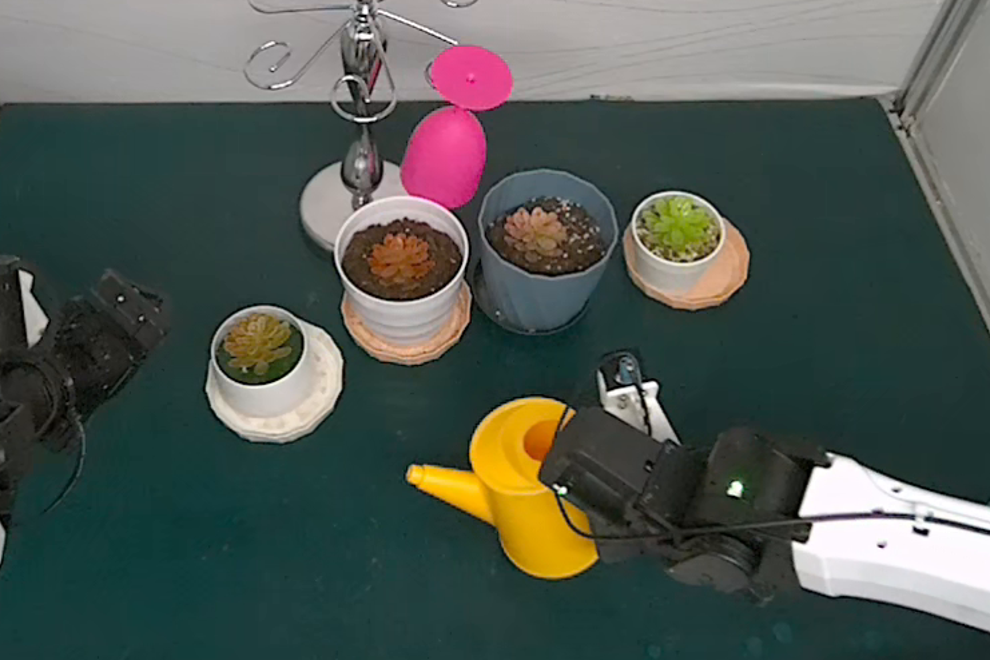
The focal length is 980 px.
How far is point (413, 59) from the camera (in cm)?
89.8
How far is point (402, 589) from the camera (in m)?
0.860
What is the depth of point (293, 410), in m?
0.962
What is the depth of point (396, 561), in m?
0.879
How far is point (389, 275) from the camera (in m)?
0.952
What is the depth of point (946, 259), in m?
1.109
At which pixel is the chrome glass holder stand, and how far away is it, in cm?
(360, 34), 91.0 cm
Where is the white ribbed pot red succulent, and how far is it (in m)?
(402, 258), 0.958 m
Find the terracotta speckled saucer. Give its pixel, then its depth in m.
(396, 354), 1.004 m
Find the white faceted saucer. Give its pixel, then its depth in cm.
(325, 389), 98.1 cm
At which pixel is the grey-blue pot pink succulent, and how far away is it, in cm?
(543, 237), 98.0 cm
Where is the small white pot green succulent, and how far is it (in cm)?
(676, 233), 98.3 cm
